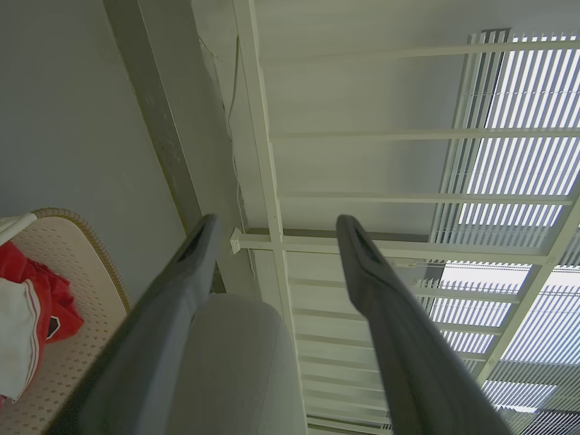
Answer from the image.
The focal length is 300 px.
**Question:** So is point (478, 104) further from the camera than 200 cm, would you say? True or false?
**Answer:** False

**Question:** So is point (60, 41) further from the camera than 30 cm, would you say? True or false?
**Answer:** True

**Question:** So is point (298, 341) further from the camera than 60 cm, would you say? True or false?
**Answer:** True

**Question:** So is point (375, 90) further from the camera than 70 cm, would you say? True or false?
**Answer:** True

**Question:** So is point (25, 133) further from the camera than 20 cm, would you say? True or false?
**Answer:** True

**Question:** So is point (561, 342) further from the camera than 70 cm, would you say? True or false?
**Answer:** True

